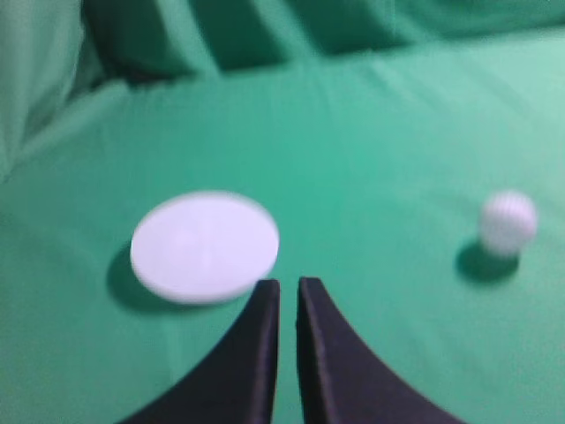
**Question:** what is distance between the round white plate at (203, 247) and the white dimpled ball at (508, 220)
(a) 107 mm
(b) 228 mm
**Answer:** (b)

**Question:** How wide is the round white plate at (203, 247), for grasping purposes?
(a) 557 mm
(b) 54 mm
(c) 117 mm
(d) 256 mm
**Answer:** (c)

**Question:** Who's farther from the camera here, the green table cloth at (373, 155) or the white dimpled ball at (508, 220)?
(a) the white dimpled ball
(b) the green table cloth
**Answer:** (b)

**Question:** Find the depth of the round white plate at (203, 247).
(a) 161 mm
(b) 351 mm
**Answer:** (b)

